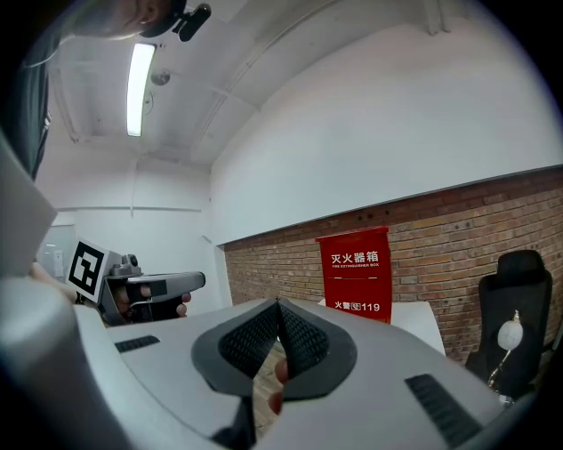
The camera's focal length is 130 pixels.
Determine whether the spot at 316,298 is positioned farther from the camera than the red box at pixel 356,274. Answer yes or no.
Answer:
yes
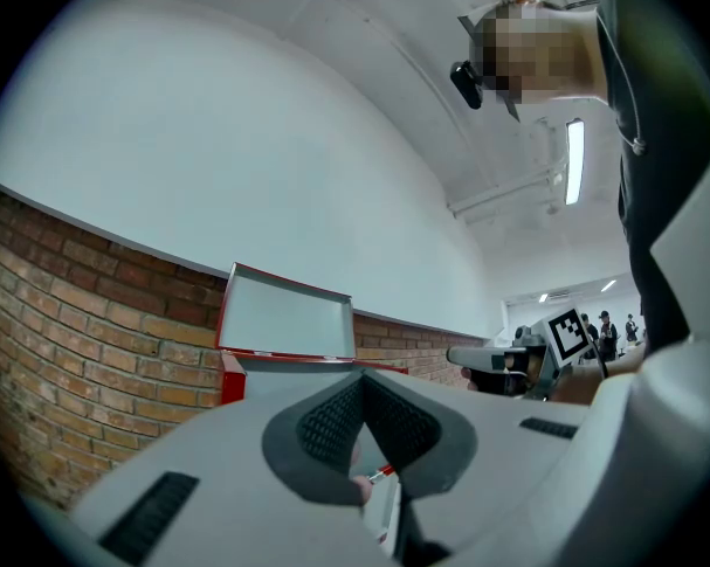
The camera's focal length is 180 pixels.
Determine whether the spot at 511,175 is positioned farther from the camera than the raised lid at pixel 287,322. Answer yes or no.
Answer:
yes
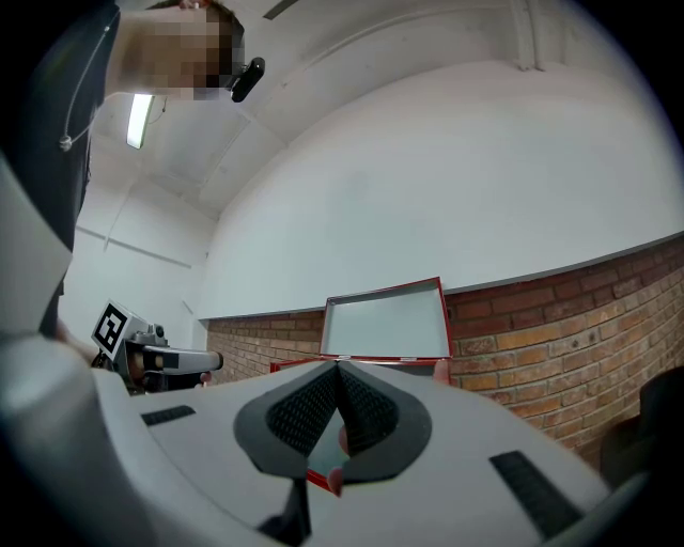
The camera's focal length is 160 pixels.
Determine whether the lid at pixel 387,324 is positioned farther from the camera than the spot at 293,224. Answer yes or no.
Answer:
no
